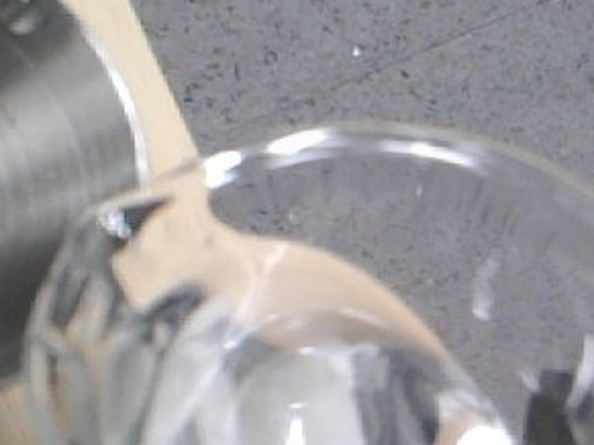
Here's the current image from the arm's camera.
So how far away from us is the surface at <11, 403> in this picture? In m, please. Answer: 0.235 meters
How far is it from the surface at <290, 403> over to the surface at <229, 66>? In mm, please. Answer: 240 millimeters
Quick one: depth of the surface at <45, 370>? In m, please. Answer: 0.080 meters
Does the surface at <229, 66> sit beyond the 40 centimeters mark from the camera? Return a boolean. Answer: False
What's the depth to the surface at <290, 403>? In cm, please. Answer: 9.2 centimeters
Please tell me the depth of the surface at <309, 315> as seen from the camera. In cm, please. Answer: 9.2 centimeters
